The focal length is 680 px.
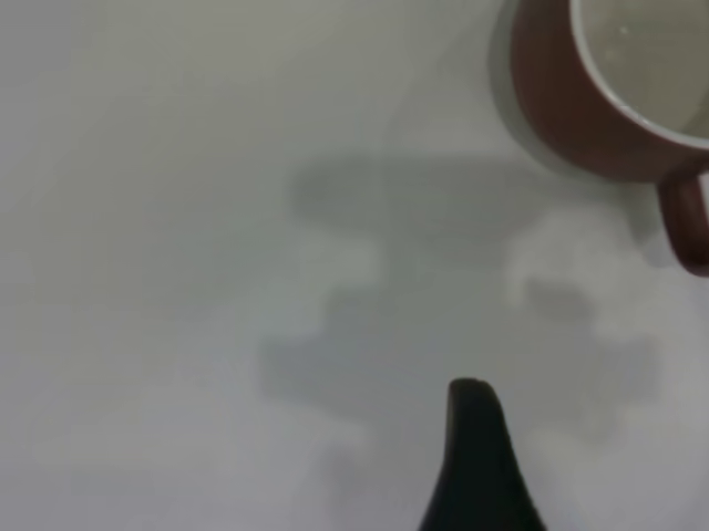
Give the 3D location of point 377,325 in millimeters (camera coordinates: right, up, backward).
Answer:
(7, -23, -303)

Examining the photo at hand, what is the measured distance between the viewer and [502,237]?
29.4 cm

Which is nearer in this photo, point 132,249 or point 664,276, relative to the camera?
point 664,276

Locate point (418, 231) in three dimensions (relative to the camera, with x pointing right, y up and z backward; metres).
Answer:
(0.025, 0.018, -0.298)

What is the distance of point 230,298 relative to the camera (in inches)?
12.19

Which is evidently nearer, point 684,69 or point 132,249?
point 684,69

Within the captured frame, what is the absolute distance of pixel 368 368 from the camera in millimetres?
305

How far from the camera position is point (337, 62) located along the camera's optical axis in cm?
29.7

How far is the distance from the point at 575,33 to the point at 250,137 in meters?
0.154

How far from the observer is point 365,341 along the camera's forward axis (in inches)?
11.98

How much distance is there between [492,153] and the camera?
29.2 centimetres

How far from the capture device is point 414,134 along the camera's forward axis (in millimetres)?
295

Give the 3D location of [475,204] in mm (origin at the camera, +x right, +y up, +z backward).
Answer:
(49, 30, -294)

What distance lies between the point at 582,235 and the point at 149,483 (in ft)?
0.746

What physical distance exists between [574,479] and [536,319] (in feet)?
0.237

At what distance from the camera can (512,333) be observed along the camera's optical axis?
29.7 centimetres

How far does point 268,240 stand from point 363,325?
5.8 centimetres

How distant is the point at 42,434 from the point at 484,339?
0.212m

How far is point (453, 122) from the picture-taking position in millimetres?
293

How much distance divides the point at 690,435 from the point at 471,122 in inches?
6.42
